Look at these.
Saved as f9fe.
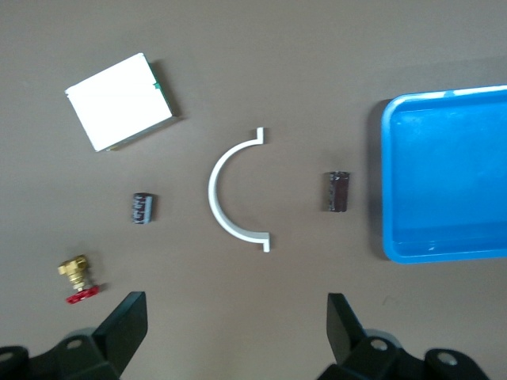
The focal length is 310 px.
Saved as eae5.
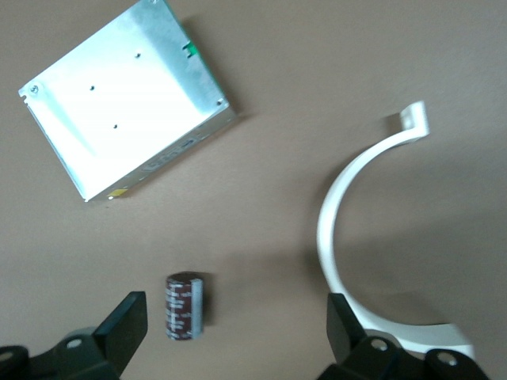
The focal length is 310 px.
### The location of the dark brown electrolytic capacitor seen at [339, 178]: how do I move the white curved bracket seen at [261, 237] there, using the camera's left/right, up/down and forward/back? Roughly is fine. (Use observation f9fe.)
12 cm to the right, 10 cm up and 3 cm back

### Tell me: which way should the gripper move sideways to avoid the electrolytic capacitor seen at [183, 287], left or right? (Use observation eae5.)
Right

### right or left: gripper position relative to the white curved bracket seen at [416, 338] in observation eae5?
Left

